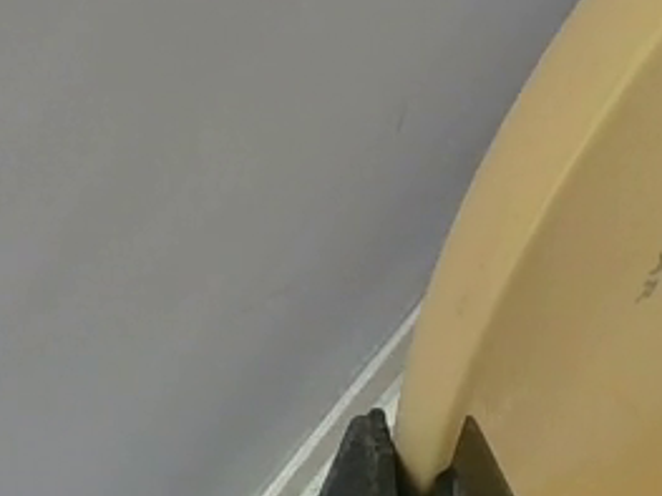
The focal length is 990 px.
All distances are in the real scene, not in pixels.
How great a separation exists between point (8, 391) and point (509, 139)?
0.21 meters

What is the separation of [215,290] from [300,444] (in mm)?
90

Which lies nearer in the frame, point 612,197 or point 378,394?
point 612,197

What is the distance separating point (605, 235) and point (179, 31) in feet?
0.46

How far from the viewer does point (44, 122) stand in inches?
9.35

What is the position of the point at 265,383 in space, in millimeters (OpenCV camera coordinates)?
(-23, 50, 361)

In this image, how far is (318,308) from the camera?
0.35m

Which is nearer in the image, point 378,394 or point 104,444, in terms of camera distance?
point 104,444

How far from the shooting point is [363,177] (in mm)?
330

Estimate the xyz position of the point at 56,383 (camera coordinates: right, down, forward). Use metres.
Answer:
(-0.078, 0.039, 0.290)

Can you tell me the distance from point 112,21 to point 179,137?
4.1cm

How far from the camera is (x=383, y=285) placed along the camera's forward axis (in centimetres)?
37.2

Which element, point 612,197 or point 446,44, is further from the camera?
point 446,44

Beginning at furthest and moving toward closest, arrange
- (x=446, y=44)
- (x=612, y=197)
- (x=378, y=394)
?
1. (x=378, y=394)
2. (x=446, y=44)
3. (x=612, y=197)

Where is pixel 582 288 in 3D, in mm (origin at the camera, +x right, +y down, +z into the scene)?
(37, 6, 143)

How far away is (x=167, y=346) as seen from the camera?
314 millimetres

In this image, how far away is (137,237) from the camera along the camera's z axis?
279 millimetres

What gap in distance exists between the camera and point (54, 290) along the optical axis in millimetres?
269

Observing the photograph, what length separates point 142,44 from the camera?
9.57 inches

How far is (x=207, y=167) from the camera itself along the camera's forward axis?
282 mm

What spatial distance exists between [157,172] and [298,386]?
0.13 meters

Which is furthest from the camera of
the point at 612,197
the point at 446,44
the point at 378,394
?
the point at 378,394

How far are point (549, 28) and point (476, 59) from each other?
38mm
